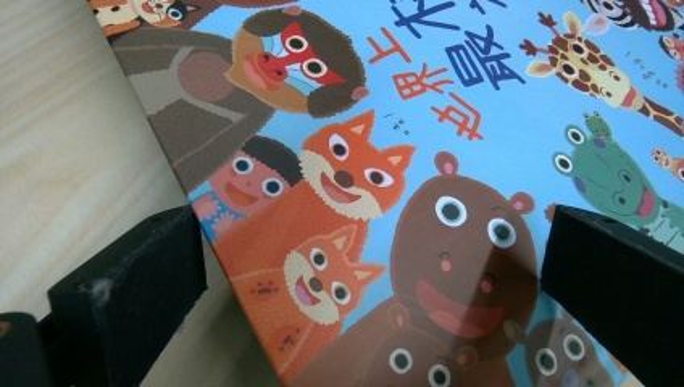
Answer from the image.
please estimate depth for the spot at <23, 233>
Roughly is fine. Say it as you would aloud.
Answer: Eleven centimetres.
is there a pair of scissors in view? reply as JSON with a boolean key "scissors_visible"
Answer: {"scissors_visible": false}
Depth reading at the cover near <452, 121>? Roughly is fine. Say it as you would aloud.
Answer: Ten centimetres.
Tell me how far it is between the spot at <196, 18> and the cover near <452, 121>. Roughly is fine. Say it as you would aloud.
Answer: Eight centimetres.
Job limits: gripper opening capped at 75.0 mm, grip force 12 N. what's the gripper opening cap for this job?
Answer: 75.0 mm
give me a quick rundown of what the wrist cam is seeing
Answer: A blue item printed with cartoon animals, including foxes, a giraffe and a brown hippo-like animal, lies between two black gripper fingers. Orange and dark blue East Asian characters are printed near the top. A pale wood-look surface shows on the left.
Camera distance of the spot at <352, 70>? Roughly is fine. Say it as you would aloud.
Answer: Ten centimetres.
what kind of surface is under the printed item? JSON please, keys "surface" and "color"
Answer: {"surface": "wood-look surface", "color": "pale beige"}
